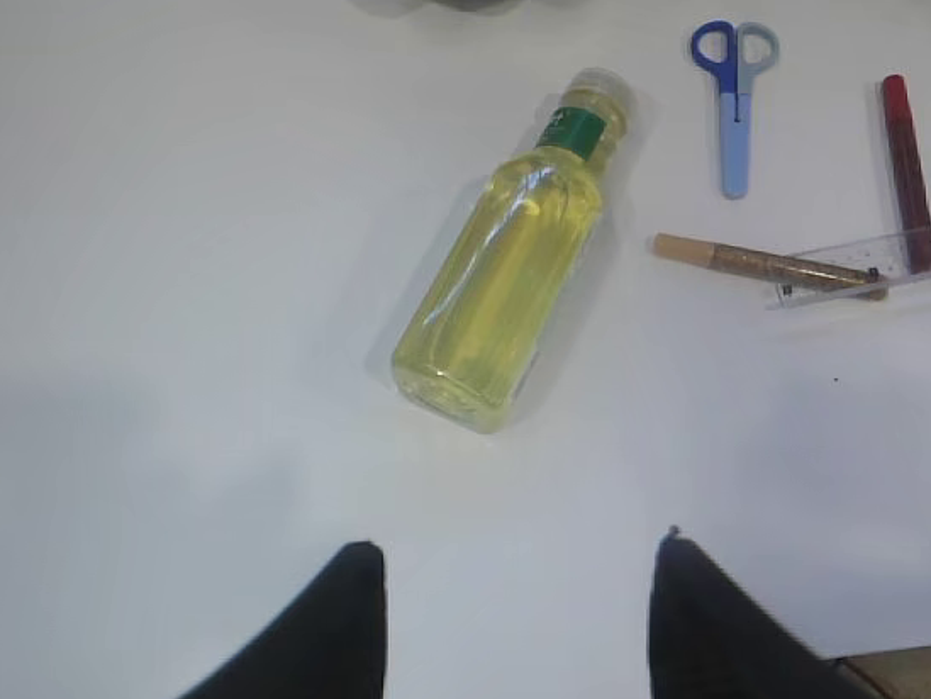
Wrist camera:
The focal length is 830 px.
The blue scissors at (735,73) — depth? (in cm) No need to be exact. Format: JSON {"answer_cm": 51}
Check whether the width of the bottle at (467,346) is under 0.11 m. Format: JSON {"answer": true}
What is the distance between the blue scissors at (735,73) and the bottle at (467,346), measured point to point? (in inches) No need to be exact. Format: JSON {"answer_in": 10}
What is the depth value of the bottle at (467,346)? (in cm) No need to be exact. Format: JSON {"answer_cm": 39}
